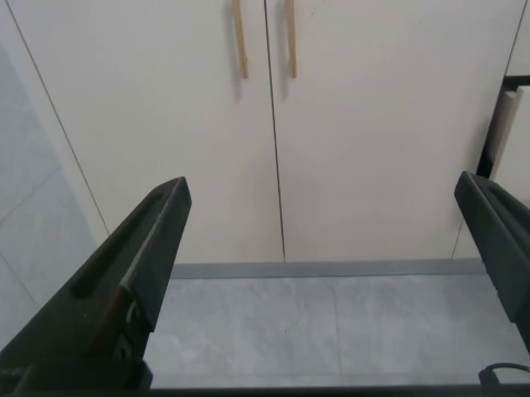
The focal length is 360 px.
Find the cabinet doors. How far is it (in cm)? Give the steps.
Position in the image: (266, 121)
Edge pixels: (65, 136), (271, 121)
Span in pixels = √((271 − 65)² + (136 − 121)²) = 207 px
Actual span ≈ 39.3 cm
Depth = focal length × actual span / span in pixels = 360 × 39.3 / 207 = 68.3 cm
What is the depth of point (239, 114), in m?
0.672
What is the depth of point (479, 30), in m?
0.594
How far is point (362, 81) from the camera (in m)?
0.641
